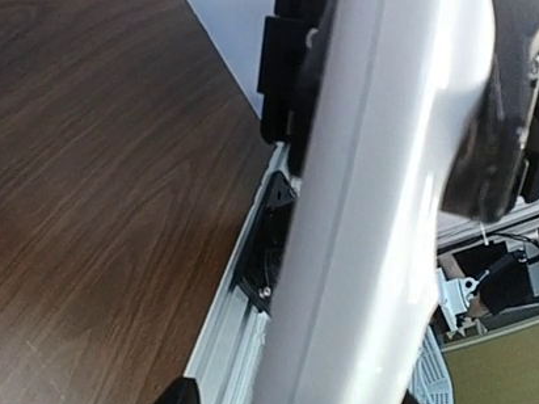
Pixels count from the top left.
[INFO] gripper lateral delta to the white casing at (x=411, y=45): Right by 1.3 centimeters.
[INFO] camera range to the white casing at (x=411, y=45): 4.6 centimeters.
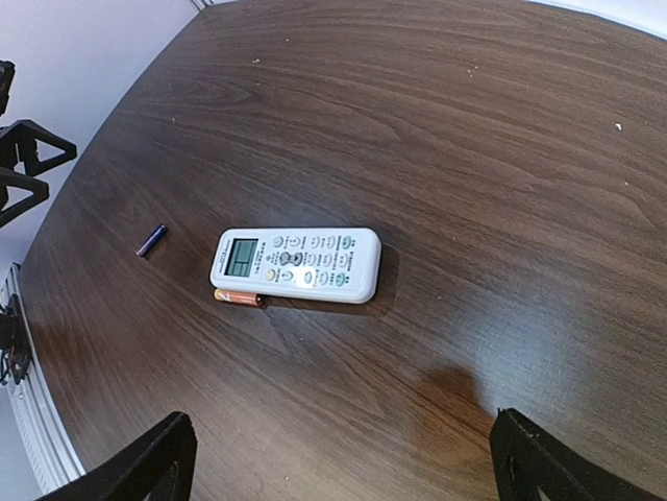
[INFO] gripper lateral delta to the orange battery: Left by 7.7 centimeters.
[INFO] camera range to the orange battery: 25.9 centimeters.
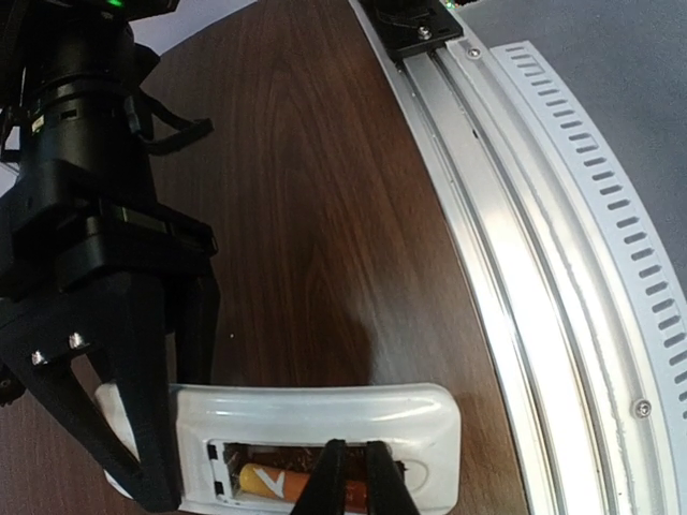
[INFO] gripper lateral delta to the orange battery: Left by 2.8 centimeters.
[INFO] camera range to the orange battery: 9.6 centimeters.
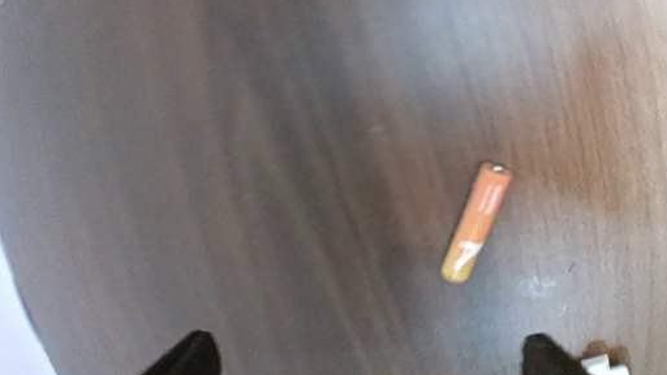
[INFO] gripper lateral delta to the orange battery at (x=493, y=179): Right by 4.0 centimeters.
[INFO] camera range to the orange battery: 13.7 centimeters.
